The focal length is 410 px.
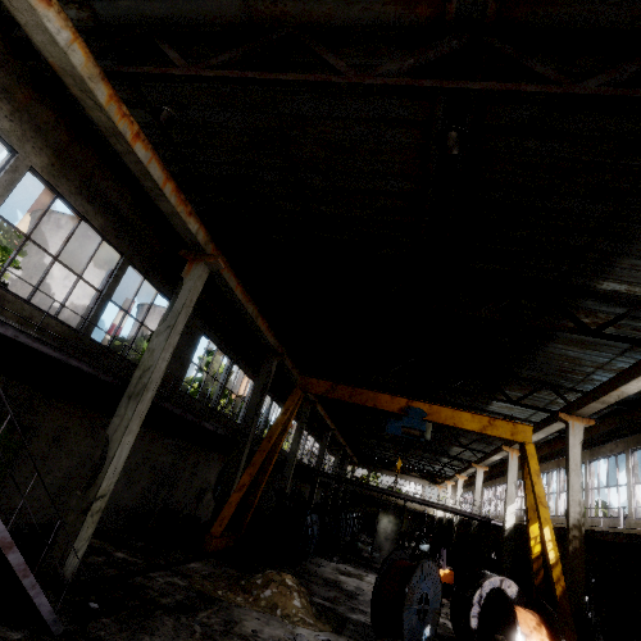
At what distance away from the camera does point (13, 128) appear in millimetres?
8582

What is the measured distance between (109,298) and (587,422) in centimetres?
1718

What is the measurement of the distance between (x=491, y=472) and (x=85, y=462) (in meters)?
39.2

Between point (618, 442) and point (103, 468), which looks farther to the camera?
point (618, 442)

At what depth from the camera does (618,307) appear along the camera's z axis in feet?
37.7

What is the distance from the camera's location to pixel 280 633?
9.49 metres

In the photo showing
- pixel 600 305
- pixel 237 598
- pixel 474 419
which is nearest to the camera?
pixel 237 598

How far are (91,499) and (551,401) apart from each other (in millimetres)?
19624

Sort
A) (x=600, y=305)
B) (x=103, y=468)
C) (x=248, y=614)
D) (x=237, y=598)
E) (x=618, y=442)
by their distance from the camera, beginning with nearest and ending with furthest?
(x=103, y=468)
(x=248, y=614)
(x=237, y=598)
(x=600, y=305)
(x=618, y=442)

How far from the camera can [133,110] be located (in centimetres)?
939

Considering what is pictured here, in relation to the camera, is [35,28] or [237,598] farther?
[237,598]

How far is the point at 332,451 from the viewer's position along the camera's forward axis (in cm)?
5817

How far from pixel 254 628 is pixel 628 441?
641 inches

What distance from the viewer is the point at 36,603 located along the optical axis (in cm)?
617

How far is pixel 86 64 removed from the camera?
21.5ft

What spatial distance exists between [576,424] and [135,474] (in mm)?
16333

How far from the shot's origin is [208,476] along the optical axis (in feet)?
70.0

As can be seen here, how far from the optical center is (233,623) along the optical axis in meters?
9.30

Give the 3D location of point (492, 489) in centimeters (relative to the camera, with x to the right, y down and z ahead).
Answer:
(1663, 1600, 4054)

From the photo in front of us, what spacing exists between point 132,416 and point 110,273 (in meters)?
4.78

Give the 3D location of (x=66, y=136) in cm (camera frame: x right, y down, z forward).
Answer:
(-617, -450, 976)

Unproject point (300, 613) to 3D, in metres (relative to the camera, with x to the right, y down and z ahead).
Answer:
(-0.48, 7.20, 10.81)

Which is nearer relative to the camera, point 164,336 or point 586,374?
point 164,336
